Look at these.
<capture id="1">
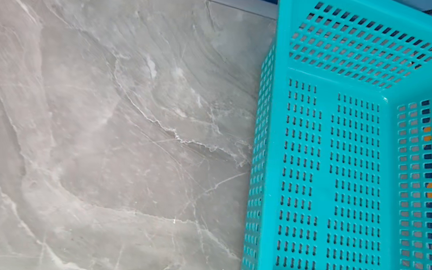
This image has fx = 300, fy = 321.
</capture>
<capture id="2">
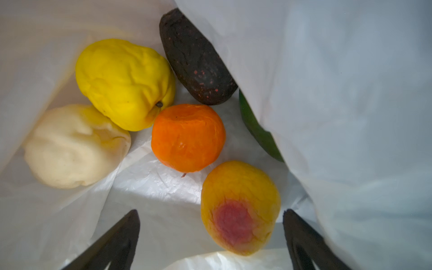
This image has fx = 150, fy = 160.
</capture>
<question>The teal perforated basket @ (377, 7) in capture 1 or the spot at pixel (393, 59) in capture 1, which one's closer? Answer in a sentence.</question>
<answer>Comparing how far the spot at pixel (393, 59) in capture 1 and the teal perforated basket @ (377, 7) in capture 1 are from the camera, the nearer is the teal perforated basket @ (377, 7) in capture 1.</answer>
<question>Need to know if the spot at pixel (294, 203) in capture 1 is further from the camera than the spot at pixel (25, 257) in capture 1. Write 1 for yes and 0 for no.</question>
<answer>1</answer>
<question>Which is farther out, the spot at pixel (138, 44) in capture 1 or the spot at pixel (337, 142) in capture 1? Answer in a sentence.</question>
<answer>Between the spot at pixel (337, 142) in capture 1 and the spot at pixel (138, 44) in capture 1, the one that lies farther from the camera is the spot at pixel (337, 142) in capture 1.</answer>
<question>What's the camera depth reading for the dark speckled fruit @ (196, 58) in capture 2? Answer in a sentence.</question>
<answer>The dark speckled fruit @ (196, 58) in capture 2 appears at a camera distance of 11.3 cm.</answer>
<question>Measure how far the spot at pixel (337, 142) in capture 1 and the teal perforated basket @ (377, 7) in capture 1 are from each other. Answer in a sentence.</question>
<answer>The spot at pixel (337, 142) in capture 1 and the teal perforated basket @ (377, 7) in capture 1 are 15.3 cm apart.</answer>
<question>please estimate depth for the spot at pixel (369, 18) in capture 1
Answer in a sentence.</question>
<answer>The spot at pixel (369, 18) in capture 1 appears at a camera distance of 32.0 cm.</answer>
